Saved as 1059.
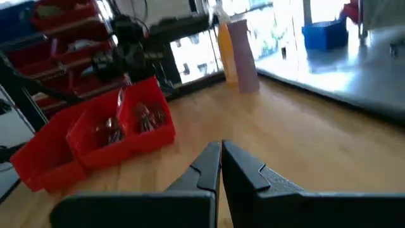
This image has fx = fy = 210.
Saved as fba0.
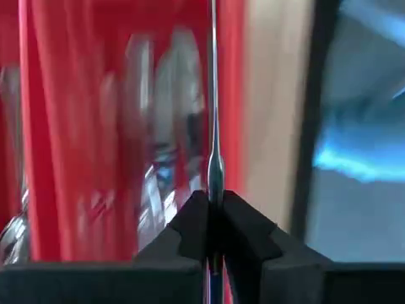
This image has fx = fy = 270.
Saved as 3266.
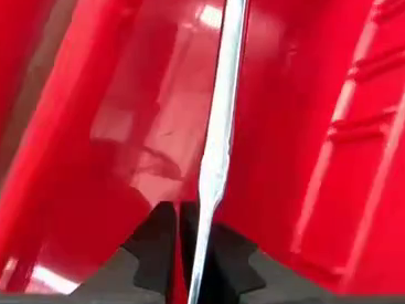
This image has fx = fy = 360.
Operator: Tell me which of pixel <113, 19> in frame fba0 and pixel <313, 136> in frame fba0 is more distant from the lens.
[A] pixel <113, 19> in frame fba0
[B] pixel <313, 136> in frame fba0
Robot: B
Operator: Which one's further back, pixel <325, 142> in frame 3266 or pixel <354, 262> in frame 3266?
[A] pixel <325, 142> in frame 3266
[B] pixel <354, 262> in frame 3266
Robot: A
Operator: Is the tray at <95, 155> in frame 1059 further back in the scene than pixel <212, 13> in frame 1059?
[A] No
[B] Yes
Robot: A
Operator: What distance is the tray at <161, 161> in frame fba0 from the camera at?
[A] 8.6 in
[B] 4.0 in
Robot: A
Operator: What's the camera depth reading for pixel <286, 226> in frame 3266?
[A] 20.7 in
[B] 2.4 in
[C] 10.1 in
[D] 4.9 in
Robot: D
